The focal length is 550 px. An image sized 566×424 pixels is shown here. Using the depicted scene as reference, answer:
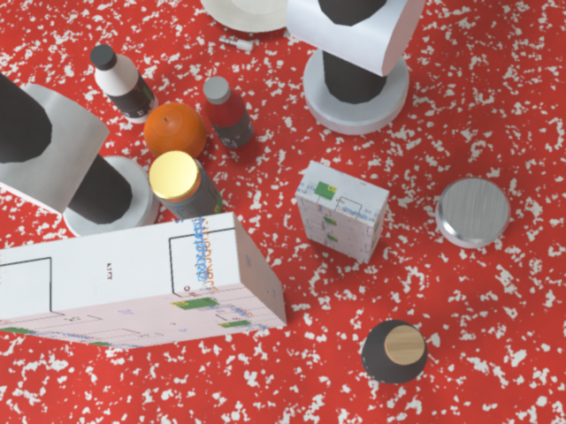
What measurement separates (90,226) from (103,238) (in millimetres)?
323

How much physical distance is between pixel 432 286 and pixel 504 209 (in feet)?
0.412

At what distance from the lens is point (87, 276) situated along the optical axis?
0.405 metres

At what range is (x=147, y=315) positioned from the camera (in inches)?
18.64

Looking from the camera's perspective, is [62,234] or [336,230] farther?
[62,234]

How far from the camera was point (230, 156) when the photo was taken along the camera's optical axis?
29.89 inches

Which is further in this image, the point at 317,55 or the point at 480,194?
the point at 317,55

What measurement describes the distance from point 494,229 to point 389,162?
0.160 metres

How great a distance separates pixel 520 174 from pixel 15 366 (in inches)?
27.26

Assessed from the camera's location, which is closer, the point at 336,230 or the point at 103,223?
the point at 336,230

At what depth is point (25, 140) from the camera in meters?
0.510

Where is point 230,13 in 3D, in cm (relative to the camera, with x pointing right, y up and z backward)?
(-7.8, 29.4, -81.6)

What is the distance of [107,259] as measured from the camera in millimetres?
407

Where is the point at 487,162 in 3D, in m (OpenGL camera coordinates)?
(0.266, 0.064, -0.715)

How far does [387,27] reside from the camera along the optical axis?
54.2 cm

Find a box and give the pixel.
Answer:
(341, 210)

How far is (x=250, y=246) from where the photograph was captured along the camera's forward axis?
47.1cm

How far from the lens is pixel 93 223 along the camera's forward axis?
2.344 feet

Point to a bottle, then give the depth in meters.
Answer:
[123,84], 0.701 meters
